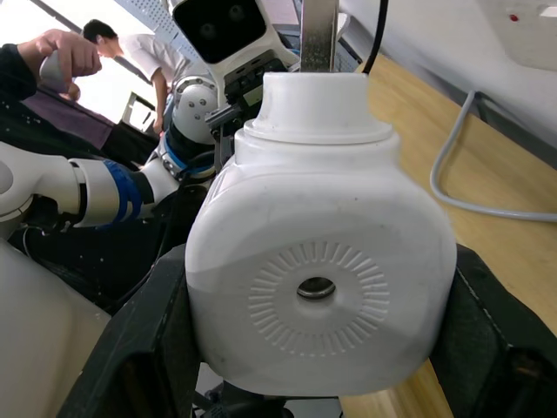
How far away does the surface at (x=280, y=82) sit from the point where this was shot?
=> roughly 6.8 centimetres
What is the distance between the camera and the surface at (x=387, y=308)?
=> roughly 7.2 centimetres
Tell me the distance between the camera and the surface at (x=52, y=171).
=> roughly 28.7 centimetres
From where the camera stands, is the surface at (x=272, y=371) or the surface at (x=452, y=171) closer?
=> the surface at (x=272, y=371)
How much distance separates the camera from the surface at (x=459, y=235)?
=> roughly 33.7 centimetres
